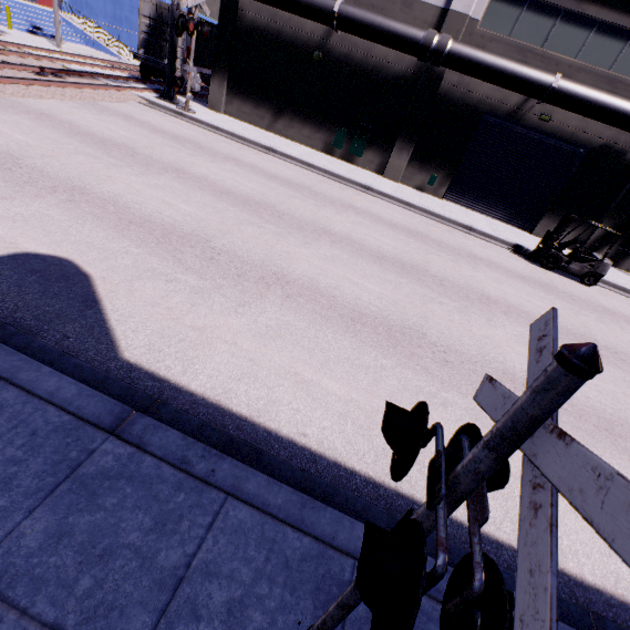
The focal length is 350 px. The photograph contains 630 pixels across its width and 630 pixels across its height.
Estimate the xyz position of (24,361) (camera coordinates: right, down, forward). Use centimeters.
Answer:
(-302, 48, 364)

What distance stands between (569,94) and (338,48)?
35.2 ft

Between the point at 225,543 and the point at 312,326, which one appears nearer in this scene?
the point at 225,543

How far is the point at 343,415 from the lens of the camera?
4.81m

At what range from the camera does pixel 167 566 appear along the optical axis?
2.66 m

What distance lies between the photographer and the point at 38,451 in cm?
301

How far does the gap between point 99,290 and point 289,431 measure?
359cm

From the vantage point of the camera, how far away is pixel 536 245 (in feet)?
56.5

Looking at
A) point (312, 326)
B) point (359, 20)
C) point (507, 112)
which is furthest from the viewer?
point (507, 112)

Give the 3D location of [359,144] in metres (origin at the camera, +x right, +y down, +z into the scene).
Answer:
(2.39, -9.27, 19.26)

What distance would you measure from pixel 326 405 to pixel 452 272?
7769mm

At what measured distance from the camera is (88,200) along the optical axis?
7.51 m

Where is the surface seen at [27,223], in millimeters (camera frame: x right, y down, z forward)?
(-5078, -1619, 6159)

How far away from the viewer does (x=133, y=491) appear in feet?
9.84

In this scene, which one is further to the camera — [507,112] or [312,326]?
[507,112]

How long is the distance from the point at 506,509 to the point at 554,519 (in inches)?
164

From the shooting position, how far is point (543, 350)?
141cm

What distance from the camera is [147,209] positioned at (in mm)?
8049

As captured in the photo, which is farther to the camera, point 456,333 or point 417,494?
point 456,333

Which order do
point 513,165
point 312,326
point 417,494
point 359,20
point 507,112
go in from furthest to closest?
1. point 513,165
2. point 507,112
3. point 359,20
4. point 312,326
5. point 417,494

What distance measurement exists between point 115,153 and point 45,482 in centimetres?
1049

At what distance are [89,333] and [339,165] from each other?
16.7 meters

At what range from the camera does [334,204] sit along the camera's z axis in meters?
13.2
